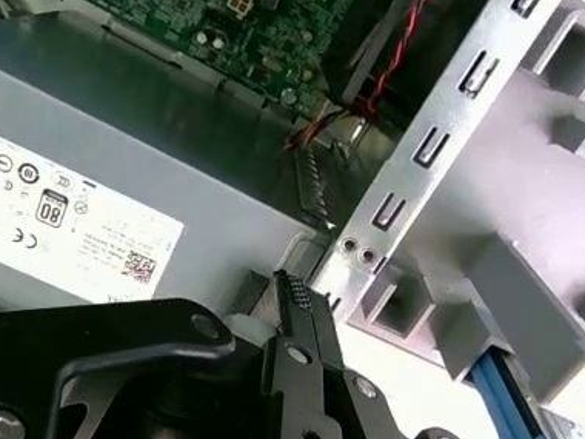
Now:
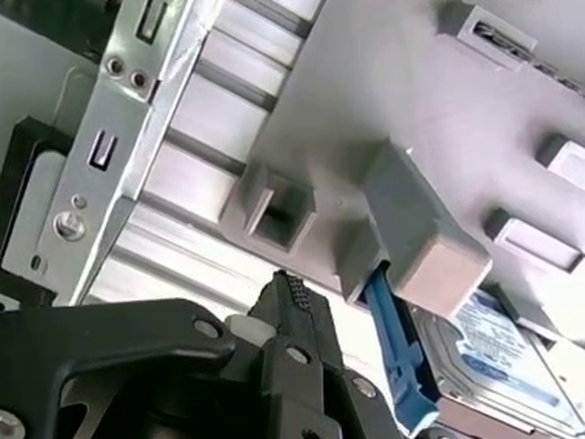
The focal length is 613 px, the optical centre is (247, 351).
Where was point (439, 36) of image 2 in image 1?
[551, 145]
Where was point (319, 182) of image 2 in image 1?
[427, 269]
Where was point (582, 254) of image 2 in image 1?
out of view
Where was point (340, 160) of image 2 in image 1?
[449, 251]
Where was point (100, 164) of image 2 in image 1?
hidden
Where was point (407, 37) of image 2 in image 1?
[521, 147]
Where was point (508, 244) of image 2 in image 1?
out of view
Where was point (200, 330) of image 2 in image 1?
on the gripper
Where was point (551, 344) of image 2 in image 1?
out of view
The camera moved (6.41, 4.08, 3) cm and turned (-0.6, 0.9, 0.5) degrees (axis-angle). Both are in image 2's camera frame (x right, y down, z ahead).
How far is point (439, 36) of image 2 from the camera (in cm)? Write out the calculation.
In image 1: (551, 145)
Lens distortion: small
Corrected for the turn = (551, 145) rotated by (0.6, -0.9, -0.5) degrees = (538, 137)
Parallax in y = 137 - 36 = 101 px
Pixels from centre = 137 - 351 = -214 px
Depth = (focal length · move down - pixels from centre · move ahead) / parallax = (613 · 4.08 - (-214) · 3) / 101 = (2501.04 - (-642)) / 101 = 3143.04 / 101 = 31.1 cm
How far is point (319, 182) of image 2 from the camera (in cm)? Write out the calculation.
In image 1: (427, 269)
Lens distortion: small
Corrected for the turn = (427, 269) rotated by (0.6, -0.9, -0.5) degrees = (416, 261)
Parallax in x = 416 - 319 = 97 px
Pixels from centre = 416 - 247 = 169 px
Depth = (focal length · move right - pixels from centre · move ahead) / parallax = (613 · 6.41 - 169 · 3) / 97 = (3929.33 - 507) / 97 = 3422.33 / 97 = 35.3 cm
